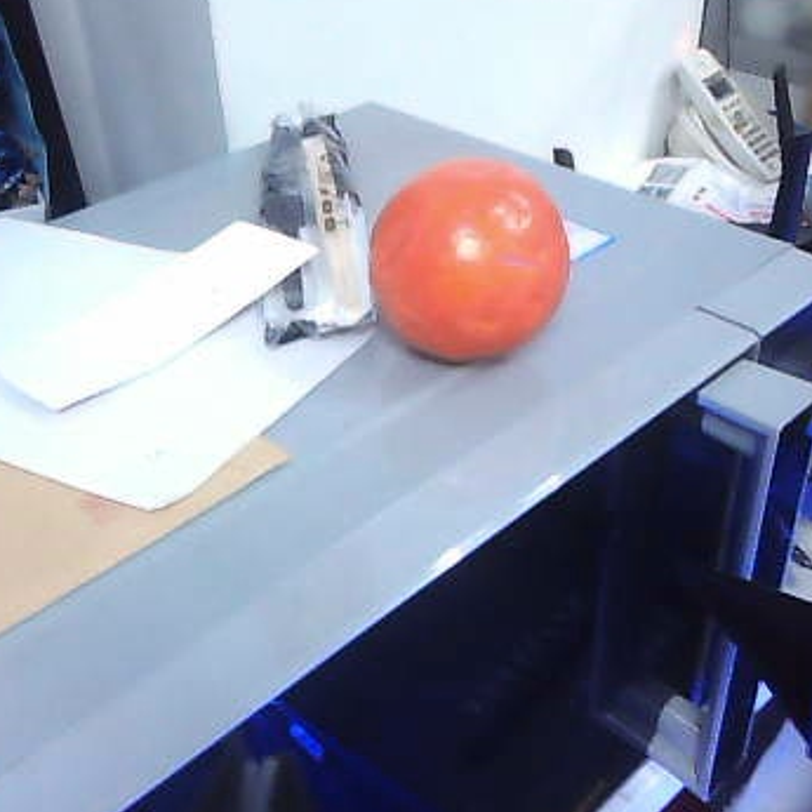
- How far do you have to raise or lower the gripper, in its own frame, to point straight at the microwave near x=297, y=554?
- 0.144 m down
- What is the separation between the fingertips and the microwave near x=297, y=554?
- 0.247 m
